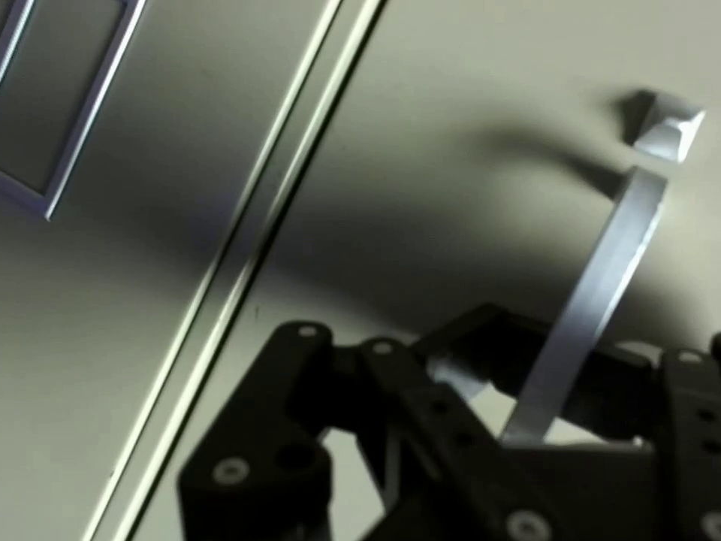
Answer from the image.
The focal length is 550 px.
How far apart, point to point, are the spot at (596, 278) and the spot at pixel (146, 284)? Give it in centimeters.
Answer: 15.4 cm
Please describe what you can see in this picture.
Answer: A black gripper reaches around a silver-grey handle on a pale, smooth panel, with a shiny double-edged trim strip running diagonally and part of a metallic frame in the upper left corner.
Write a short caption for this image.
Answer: Black gripper at a silver-grey handle
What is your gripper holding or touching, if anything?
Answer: My gripper is around a silver-grey bar-shaped handle, though I can't tell whether it is gripping it firmly.
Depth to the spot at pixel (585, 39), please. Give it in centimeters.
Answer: 16.3 cm
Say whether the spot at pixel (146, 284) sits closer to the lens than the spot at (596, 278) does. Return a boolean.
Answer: False
